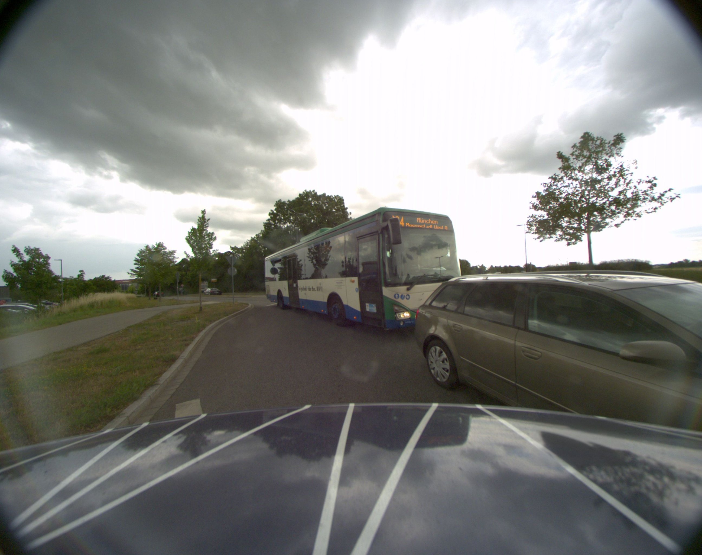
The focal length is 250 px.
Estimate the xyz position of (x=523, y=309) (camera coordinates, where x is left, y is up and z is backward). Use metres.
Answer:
(-1.59, -0.27, -2.29)

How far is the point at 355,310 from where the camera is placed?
632cm

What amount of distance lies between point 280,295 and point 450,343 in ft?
34.8

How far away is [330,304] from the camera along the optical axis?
7.84 metres

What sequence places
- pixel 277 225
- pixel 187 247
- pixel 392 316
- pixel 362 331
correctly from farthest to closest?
pixel 277 225, pixel 187 247, pixel 362 331, pixel 392 316

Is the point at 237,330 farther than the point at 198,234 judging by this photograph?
No

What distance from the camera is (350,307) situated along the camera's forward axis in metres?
6.46

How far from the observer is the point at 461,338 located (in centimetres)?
269

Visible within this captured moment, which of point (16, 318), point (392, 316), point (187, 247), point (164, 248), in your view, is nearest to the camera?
point (392, 316)

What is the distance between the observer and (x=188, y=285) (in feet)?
243

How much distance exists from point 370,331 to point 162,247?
28.3 metres

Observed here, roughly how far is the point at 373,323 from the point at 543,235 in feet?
52.3

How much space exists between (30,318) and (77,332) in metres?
10.4

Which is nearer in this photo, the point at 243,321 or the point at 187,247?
the point at 243,321

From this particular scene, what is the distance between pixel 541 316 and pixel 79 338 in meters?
12.0

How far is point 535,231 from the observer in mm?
14953

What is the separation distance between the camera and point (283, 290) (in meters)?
11.8

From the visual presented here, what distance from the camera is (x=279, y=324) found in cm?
917

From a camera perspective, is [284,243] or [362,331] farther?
[284,243]

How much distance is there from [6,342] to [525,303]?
46.5 feet

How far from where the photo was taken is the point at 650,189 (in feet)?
37.9

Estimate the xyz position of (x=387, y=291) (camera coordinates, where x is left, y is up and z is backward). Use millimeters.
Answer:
(-739, -228, -5207)

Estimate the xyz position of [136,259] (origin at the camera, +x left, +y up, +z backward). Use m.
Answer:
(24.86, 2.34, -28.37)
